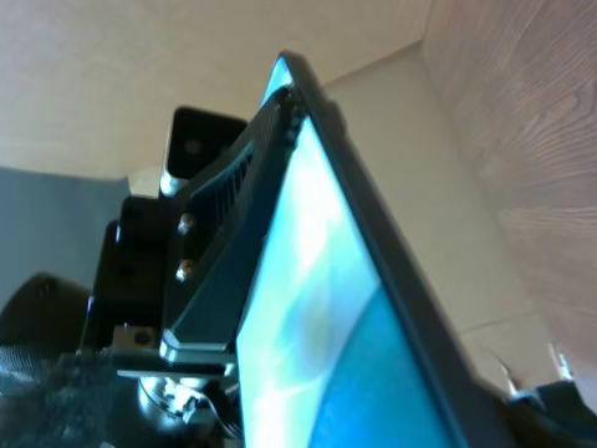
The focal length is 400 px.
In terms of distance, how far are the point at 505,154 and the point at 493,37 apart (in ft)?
0.678

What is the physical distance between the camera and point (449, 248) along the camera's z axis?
3.005ft

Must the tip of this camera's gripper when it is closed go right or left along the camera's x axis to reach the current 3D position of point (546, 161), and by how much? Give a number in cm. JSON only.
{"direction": "right", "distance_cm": 33.0}

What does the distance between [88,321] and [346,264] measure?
10.7 centimetres

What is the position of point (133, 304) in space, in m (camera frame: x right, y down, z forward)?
(-0.062, 0.030, 0.148)

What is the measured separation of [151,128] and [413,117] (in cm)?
57.1

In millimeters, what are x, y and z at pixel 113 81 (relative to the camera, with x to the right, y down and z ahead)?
(-266, -206, 561)

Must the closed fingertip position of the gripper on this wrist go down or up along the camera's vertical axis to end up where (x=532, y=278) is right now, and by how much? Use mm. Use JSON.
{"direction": "down", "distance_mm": 72}

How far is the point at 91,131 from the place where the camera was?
687 mm

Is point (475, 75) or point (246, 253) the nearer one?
point (246, 253)

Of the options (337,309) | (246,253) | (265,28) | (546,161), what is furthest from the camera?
(265,28)

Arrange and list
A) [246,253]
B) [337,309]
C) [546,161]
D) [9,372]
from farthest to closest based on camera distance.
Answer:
1. [546,161]
2. [9,372]
3. [246,253]
4. [337,309]

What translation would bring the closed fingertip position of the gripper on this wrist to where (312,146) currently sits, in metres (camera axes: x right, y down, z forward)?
(0.010, -0.053, 0.002)

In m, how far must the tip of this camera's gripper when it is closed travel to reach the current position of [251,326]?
0.031

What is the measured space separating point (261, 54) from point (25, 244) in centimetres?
94.9

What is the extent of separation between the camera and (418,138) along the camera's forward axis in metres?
0.923

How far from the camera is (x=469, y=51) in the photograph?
62.9 cm

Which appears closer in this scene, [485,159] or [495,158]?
[495,158]

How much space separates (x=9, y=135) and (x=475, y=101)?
0.756m

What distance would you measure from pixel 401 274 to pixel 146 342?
0.110 metres

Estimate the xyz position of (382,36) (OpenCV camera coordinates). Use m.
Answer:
(0.158, -0.356, 0.774)

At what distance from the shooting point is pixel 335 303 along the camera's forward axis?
7.7cm

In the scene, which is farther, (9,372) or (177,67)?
(177,67)

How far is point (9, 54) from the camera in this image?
1.397ft

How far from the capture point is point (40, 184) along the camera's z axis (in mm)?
1140

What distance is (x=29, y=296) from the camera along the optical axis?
0.636 feet

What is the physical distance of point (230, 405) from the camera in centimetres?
17.2
